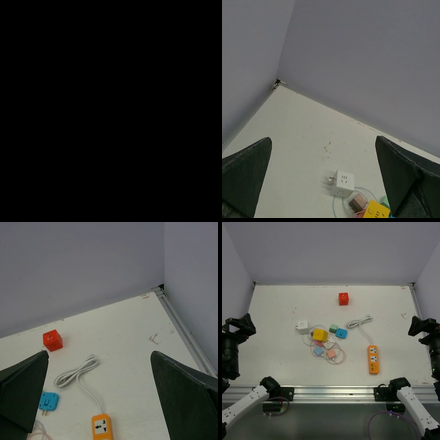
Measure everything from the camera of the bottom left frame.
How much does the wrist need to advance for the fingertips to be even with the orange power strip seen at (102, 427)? 3.0 cm
